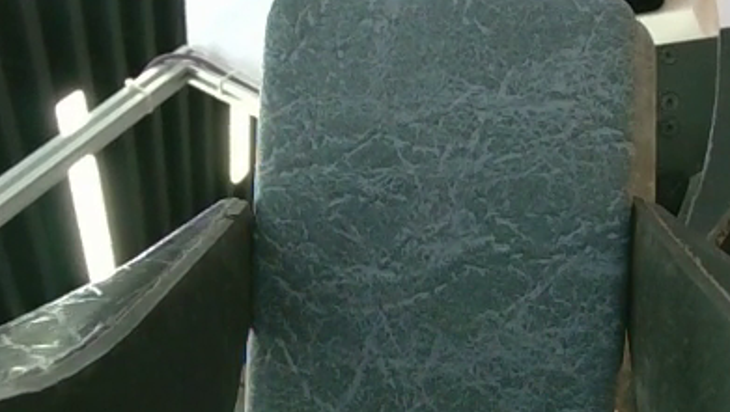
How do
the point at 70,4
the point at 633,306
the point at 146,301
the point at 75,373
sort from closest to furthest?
the point at 75,373, the point at 146,301, the point at 633,306, the point at 70,4

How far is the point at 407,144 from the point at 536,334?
37 mm

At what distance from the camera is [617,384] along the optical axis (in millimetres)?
128

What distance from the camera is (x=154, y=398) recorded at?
95 millimetres

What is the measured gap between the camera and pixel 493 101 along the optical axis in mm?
128

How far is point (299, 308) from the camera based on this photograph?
0.443 ft

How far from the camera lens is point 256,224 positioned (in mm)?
136

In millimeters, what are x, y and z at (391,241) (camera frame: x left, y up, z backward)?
(-5, -6, -132)

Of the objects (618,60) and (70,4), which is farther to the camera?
(70,4)

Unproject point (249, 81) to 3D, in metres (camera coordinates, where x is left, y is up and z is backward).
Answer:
(0.149, 0.166, -1.060)

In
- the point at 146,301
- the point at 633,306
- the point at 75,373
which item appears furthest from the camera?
the point at 633,306

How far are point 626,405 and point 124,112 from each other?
93.8cm

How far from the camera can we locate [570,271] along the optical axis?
12.8 cm

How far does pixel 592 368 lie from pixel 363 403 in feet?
0.12

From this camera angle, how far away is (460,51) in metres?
0.13

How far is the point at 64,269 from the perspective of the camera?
3.31 metres

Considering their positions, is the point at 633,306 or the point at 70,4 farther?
the point at 70,4

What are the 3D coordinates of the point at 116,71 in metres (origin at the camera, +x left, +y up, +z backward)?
(0.871, 0.481, -2.886)

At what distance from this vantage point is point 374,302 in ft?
0.44

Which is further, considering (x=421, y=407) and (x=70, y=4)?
(x=70, y=4)
